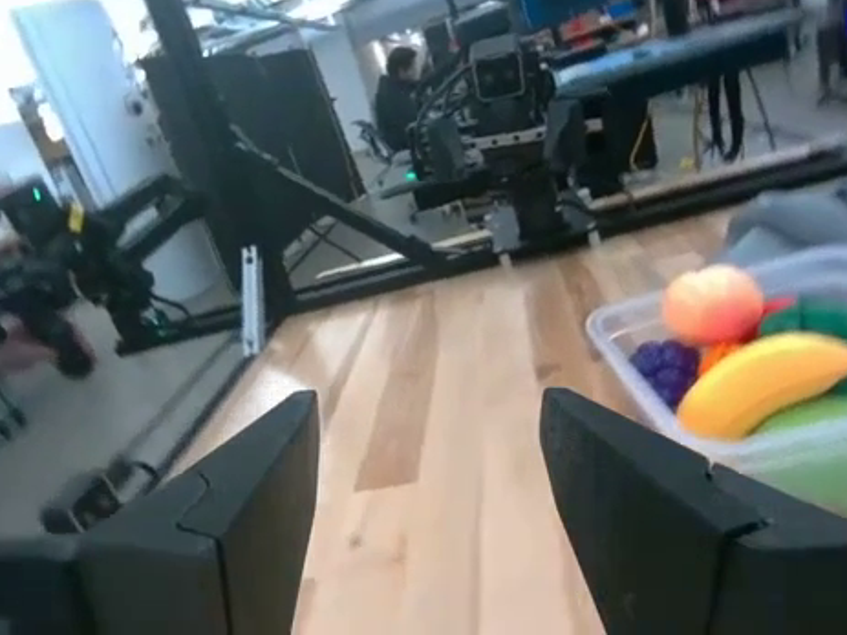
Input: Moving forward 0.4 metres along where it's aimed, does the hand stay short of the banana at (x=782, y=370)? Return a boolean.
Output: False
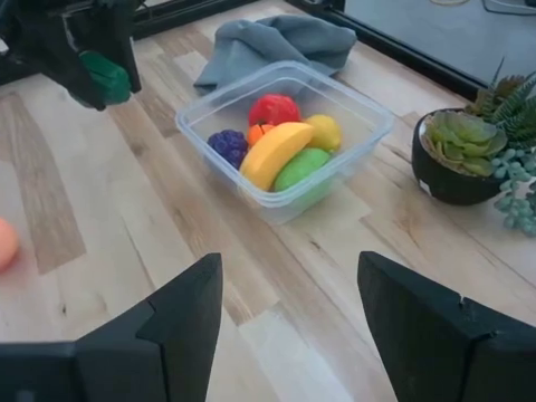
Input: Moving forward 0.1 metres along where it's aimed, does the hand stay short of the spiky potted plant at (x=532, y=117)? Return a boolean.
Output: True
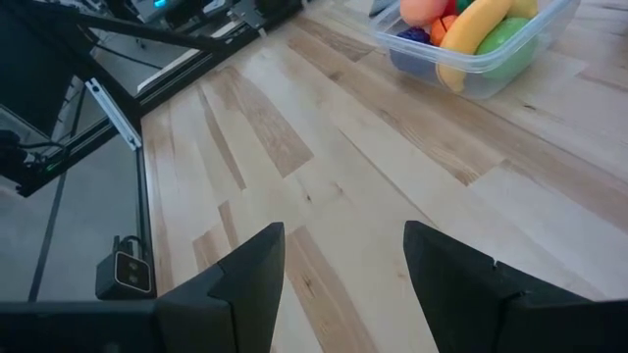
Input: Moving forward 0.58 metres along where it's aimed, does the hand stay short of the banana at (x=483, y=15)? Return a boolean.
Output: False
